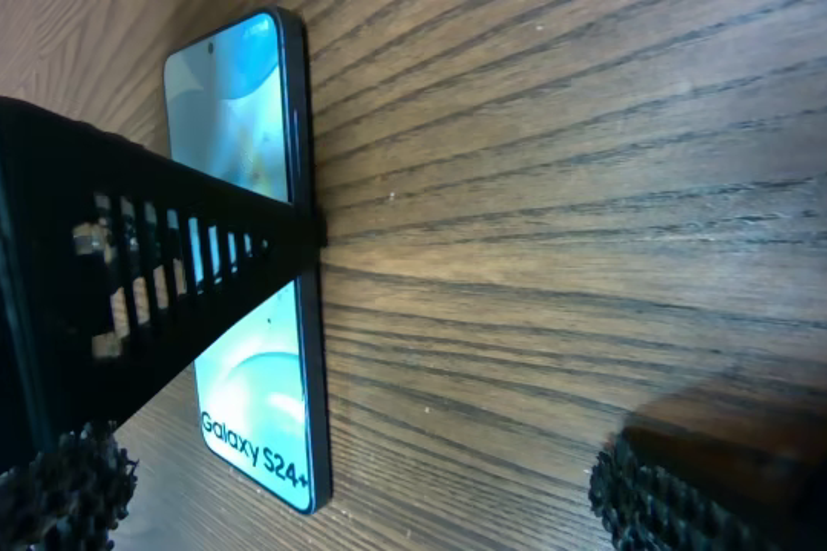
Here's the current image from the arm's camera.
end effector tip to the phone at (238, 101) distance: 11 cm
